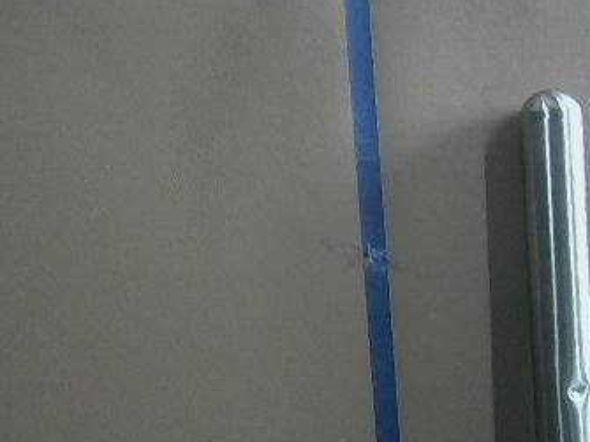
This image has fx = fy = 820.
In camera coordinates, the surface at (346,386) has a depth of 34.2 cm.
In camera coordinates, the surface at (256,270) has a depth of 33.8 cm.
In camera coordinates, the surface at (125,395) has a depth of 34.1 cm.
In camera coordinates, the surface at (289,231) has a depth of 33.7 cm.
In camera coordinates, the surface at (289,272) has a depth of 33.8 cm.
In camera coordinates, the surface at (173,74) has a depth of 33.2 cm.
